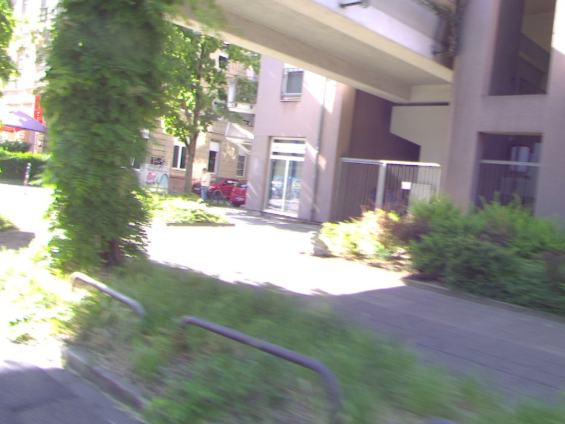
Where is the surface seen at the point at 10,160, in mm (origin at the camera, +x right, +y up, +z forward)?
(-11887, 2200, 26446)

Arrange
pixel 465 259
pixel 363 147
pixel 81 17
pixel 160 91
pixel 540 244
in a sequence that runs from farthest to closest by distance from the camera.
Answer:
pixel 363 147 → pixel 540 244 → pixel 465 259 → pixel 160 91 → pixel 81 17

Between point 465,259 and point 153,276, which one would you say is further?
point 465,259

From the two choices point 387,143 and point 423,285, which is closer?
point 423,285

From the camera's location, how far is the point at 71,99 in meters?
6.43

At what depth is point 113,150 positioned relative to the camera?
682 centimetres

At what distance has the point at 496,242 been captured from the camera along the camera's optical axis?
841 centimetres

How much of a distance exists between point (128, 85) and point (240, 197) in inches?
864

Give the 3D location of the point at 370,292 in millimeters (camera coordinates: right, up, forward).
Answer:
(1205, -1050, 7369)

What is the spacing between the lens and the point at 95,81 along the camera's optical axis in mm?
6344

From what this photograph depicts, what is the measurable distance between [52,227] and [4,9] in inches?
252

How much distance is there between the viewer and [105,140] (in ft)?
21.2

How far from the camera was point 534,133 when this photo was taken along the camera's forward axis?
1066 centimetres

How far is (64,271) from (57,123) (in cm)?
203

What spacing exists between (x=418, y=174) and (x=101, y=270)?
1681 centimetres

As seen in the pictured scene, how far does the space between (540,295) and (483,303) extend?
0.76 m

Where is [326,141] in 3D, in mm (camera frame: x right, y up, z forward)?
(1463, 2202, 17817)

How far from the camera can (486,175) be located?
42.5 ft

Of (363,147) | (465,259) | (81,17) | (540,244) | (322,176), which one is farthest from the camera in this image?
(363,147)

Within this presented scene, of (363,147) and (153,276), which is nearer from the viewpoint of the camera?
(153,276)

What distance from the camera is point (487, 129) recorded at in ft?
37.6

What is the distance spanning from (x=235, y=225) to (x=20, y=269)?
26.4ft

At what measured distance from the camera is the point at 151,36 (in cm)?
677
